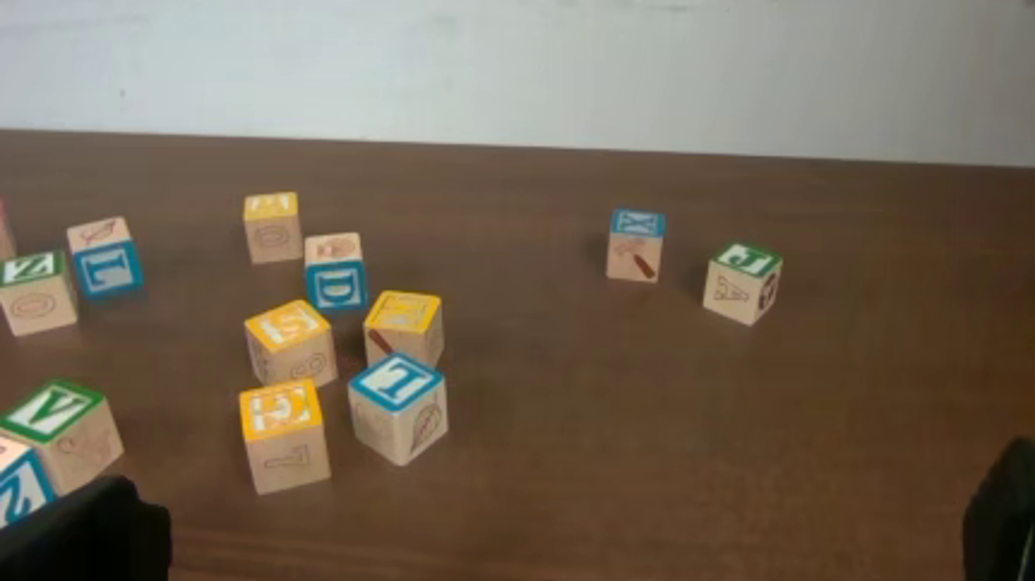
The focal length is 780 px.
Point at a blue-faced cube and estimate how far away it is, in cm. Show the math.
Position in the image: (109, 270)
Endpoints: (95, 221), (113, 293)
Span in pixels = sqrt((113 - 95)**2 + (293 - 221)**2) = 74 px
Real span ~ 4.2 cm
Distance from the camera = focal length * real span / span in pixels = 780 * 4.2 / 74 = 44.3 cm
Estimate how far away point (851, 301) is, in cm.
44.7
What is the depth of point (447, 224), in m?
0.52
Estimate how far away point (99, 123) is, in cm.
63.8
